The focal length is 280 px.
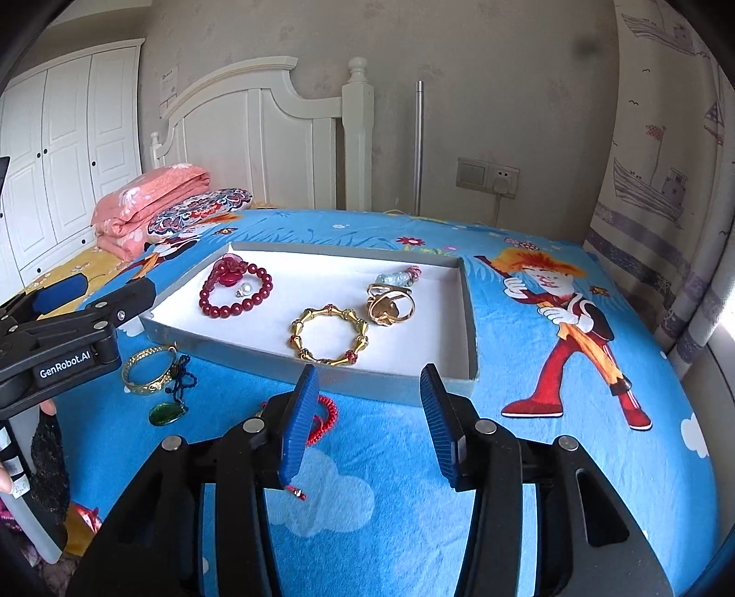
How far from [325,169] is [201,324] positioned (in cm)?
76.8

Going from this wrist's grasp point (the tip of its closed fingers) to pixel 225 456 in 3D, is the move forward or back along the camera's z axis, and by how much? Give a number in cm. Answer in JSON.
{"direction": "back", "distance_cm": 6.9}

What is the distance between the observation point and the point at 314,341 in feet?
0.753

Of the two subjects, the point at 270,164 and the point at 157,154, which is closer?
the point at 270,164

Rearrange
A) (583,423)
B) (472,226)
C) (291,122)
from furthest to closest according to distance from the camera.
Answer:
(291,122), (472,226), (583,423)

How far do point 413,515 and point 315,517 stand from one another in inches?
2.03

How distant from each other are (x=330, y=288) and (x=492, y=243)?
284mm

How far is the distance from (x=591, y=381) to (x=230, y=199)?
941mm

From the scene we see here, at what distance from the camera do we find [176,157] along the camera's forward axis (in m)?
1.175

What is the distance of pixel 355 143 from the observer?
0.748 metres

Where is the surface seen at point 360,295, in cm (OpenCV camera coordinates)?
(-0.9, -0.8, 28.2)

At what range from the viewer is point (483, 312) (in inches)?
10.53

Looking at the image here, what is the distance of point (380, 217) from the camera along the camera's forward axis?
503 mm

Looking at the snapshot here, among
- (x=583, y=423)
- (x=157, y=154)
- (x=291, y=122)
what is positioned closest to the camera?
(x=583, y=423)

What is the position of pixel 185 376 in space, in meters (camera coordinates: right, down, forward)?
(-0.151, 0.059, 0.192)

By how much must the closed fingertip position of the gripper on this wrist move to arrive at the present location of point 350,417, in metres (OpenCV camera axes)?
(-0.013, 0.037, 0.044)

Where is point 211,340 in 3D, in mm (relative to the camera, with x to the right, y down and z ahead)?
(-117, 27, 186)

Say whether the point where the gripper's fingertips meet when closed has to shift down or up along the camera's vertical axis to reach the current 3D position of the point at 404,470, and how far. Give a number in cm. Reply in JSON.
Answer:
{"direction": "down", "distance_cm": 5.9}

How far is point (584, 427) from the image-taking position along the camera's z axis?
14.8 cm

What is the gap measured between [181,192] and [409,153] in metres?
0.984

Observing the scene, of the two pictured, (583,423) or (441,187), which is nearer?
(583,423)

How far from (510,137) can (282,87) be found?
2.513 feet

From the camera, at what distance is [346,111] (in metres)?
0.698

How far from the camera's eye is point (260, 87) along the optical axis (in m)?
0.772

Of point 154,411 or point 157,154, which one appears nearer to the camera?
point 154,411

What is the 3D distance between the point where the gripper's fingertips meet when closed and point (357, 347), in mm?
87

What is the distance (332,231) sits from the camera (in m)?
0.449
